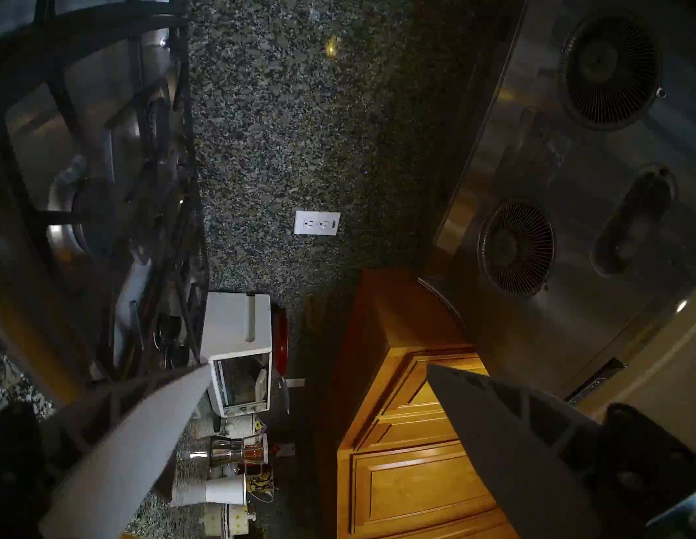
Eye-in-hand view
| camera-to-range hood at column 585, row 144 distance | 497 millimeters |
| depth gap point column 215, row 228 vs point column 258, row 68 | 198 millimeters |
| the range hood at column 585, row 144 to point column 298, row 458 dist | 1802 millimeters |
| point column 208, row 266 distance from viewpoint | 716 millimeters |
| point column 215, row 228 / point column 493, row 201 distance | 649 millimeters |
